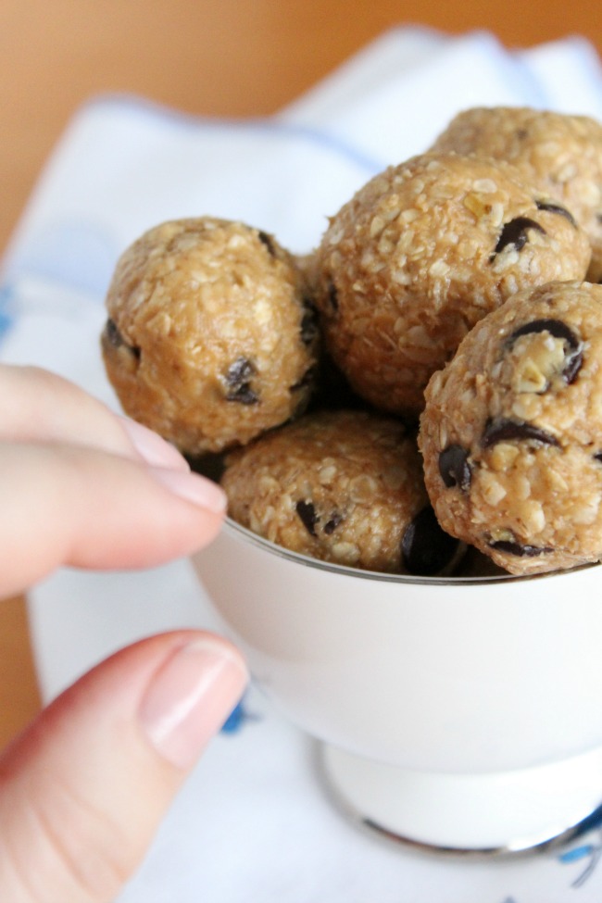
Give the 3D distance separating the energy ball at [432, 267] and the chocolate chip at [514, 432]. Tell me briefly.
Answer: Around 34 millimeters.
What is the real-world size of the energy ball at [432, 267] at its longest? Tell me briefly.
Answer: 36 millimeters.
